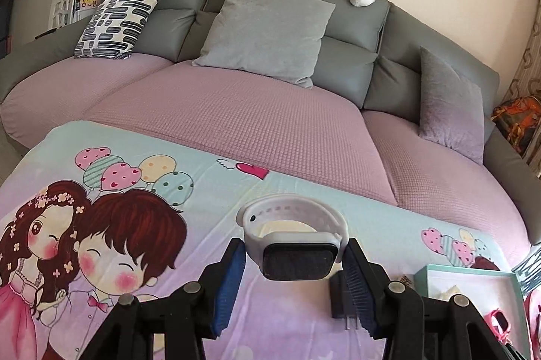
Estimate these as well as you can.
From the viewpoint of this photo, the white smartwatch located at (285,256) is 0.105m away.
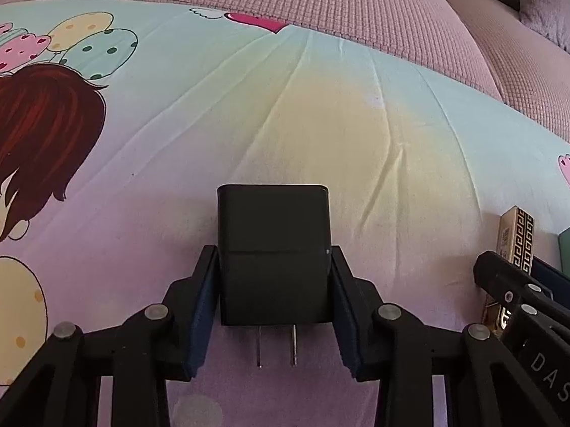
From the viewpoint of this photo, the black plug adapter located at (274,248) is 0.102m away.
